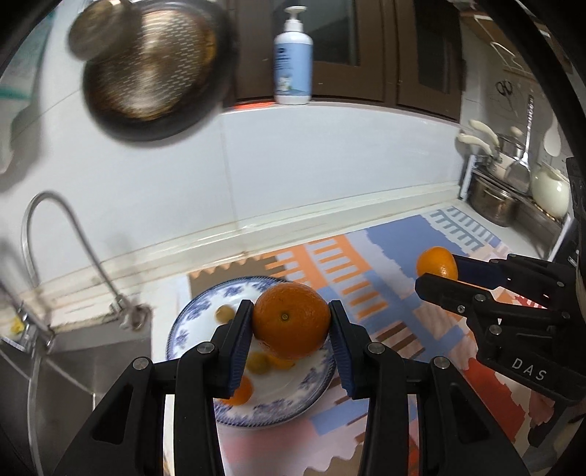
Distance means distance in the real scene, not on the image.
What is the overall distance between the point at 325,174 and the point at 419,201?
30.8 cm

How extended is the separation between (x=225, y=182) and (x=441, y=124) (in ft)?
1.782

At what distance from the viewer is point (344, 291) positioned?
33.1cm

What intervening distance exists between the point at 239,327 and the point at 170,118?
0.883ft

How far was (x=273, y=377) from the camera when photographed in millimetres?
226

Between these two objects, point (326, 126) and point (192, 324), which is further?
point (326, 126)

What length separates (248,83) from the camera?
1.000 ft

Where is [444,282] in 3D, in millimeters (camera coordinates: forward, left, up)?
(115, -96, -21)

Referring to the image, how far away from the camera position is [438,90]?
0.427 metres

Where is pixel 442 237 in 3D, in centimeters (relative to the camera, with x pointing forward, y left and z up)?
(43.2, -35.1, 2.6)

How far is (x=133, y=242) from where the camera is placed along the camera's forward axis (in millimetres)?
321

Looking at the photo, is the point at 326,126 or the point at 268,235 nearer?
the point at 326,126

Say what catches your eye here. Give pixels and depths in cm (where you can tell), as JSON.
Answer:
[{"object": "sink", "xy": [73, 366]}, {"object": "blue-and-white plate", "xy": [197, 311], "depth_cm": 29.4}, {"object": "curved faucet", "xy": [82, 234]}]

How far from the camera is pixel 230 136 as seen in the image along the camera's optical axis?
11.55 inches

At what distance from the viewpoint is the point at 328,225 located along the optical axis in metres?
0.446

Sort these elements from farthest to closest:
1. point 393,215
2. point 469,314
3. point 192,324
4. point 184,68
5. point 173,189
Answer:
point 393,215 → point 173,189 → point 192,324 → point 184,68 → point 469,314

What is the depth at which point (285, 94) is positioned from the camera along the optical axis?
0.974ft

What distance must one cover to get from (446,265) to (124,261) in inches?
17.69
